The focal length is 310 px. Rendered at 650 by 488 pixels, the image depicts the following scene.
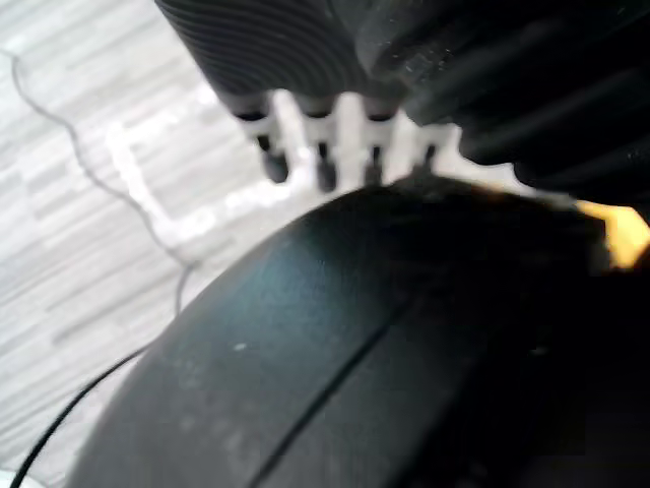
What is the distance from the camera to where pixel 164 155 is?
68.2 cm

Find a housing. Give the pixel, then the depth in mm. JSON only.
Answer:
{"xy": [335, 347], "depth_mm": 71}

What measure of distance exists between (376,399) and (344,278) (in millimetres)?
30

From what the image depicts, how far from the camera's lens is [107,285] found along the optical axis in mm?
633

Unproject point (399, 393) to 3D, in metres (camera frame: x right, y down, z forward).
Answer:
(0.013, 0.029, 0.063)

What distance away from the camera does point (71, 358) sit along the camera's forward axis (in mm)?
619

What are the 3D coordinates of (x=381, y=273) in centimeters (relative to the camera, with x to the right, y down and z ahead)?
(1.2, 0.6, 8.0)

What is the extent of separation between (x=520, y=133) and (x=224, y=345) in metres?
0.10

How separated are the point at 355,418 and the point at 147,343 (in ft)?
2.21

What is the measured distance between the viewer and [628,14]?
0.06m

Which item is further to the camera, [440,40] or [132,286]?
[132,286]

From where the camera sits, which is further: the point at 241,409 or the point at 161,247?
the point at 161,247

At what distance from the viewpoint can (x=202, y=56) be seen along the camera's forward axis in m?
0.07

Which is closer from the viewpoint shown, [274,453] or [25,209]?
[274,453]

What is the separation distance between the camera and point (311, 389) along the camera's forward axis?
0.07 m

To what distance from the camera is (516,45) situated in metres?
0.06

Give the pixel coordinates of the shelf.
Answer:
(622, 232)

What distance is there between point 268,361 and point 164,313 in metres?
0.64

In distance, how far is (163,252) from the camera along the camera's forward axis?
0.64m
